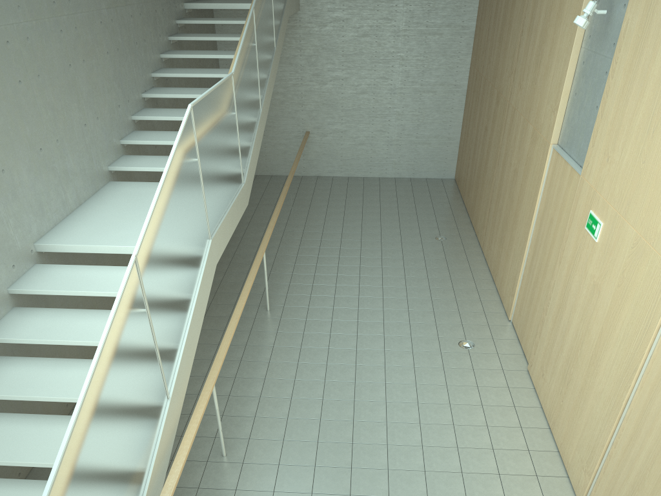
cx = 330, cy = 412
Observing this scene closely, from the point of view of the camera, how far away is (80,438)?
2.58 m

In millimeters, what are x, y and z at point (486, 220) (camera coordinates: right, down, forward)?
(2363, -2904, 8313)

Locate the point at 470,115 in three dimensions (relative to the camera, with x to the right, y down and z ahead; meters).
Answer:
(2.54, -5.39, 9.95)

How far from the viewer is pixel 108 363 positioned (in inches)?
112

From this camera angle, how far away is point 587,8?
4.38 meters

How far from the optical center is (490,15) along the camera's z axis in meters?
8.55

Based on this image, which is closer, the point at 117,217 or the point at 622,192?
the point at 622,192

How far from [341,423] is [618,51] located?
3.69 metres

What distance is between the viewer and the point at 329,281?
771 centimetres

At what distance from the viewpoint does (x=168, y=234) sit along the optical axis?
12.0 ft

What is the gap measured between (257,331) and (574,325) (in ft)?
11.6

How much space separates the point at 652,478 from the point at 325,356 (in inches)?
143

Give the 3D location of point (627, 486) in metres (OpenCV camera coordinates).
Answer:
(2.05, 0.51, 3.79)

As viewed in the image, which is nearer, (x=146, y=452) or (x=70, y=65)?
(x=146, y=452)

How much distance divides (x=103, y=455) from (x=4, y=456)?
1219mm

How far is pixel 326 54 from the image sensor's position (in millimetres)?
10164

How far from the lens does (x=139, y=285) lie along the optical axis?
320 centimetres

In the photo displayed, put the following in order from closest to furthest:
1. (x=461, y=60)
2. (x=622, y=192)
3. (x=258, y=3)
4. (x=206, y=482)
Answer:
(x=622, y=192) < (x=206, y=482) < (x=258, y=3) < (x=461, y=60)

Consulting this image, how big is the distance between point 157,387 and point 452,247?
6.41 meters

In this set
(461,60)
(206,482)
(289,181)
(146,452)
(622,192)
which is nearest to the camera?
(146,452)

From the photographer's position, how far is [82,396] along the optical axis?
8.47ft

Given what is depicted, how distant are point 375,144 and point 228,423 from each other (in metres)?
8.20
